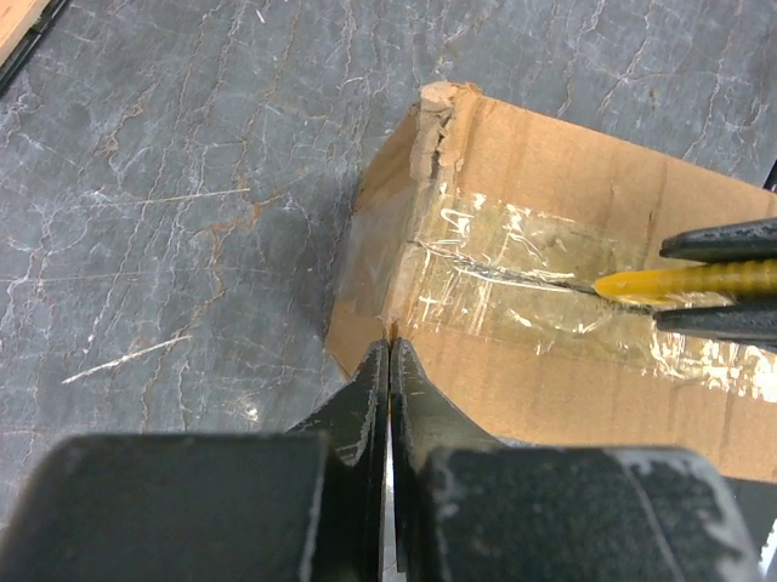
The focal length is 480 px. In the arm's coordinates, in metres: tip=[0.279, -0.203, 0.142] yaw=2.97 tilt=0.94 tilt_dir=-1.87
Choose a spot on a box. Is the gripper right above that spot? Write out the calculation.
Box: at (494, 206)
Where the gripper would land: (352, 336)
Gap right in the image ≈ 0.035 m
Gap up in the image ≈ 0.048 m
Image right, in the arm's axes = (cos(yaw), sin(yaw)) = (cos(2.97), sin(2.97)) = (-0.985, 0.171)
Image up, in the arm's axes = (-sin(yaw), cos(yaw)) = (-0.171, -0.985)
Move = gap right × image right + gap up × image up = 0.035 × (-0.985, 0.171) + 0.048 × (-0.171, -0.985) = (-0.043, -0.041) m
Goal = tip + move = (0.279, -0.203) + (-0.043, -0.041) = (0.236, -0.244) m
Distance to move = √((-0.043)² + (-0.041)²) = 0.059 m
Lined up (within 0.02 m)? 0.059 ≥ 0.02, so no
